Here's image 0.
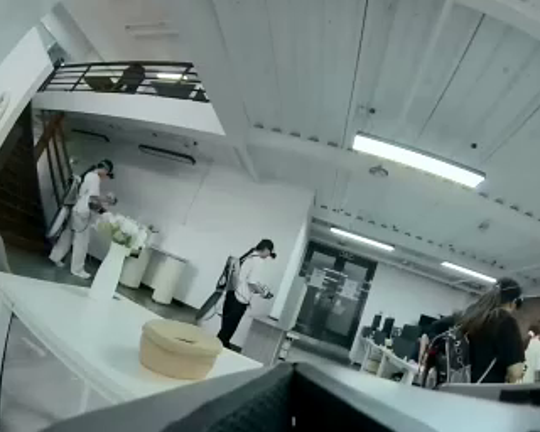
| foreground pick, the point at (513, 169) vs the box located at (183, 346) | the box located at (183, 346) |
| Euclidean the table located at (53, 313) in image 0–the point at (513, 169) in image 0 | 3.38 m |
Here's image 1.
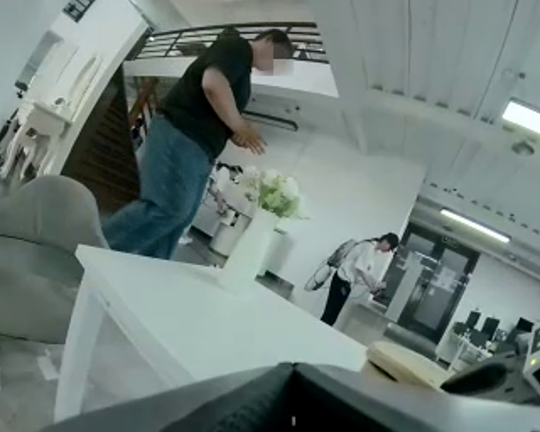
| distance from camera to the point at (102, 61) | 2.29 m |
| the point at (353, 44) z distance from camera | 1.97 m |
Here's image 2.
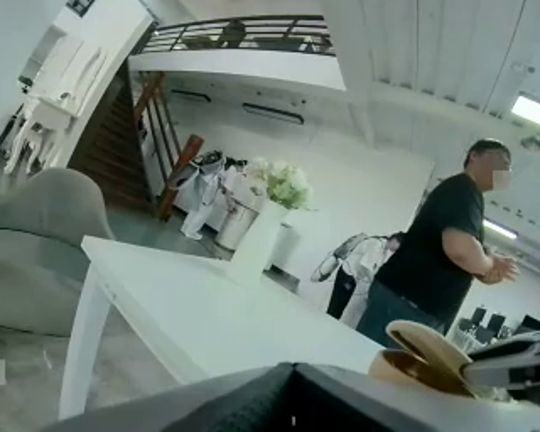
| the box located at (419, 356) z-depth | 0.30 m |
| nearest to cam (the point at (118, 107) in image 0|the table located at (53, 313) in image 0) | the table located at (53, 313) in image 0 |
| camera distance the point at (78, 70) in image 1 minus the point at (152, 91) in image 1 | -1.95 m |
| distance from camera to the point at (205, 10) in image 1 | 4.84 m |
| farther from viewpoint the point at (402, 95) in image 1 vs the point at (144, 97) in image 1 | the point at (144, 97) in image 1 |
